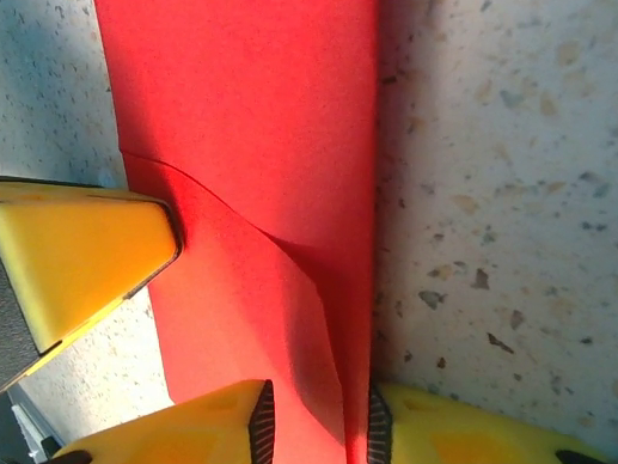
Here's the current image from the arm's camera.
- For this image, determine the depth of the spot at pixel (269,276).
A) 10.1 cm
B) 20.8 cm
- A
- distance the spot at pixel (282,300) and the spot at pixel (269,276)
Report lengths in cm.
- 0.6 cm
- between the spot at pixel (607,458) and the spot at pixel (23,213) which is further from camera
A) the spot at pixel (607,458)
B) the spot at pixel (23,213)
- B
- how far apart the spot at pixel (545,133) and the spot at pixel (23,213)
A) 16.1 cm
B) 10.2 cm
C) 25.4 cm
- B
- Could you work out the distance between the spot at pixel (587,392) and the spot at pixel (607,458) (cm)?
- 1.0 cm
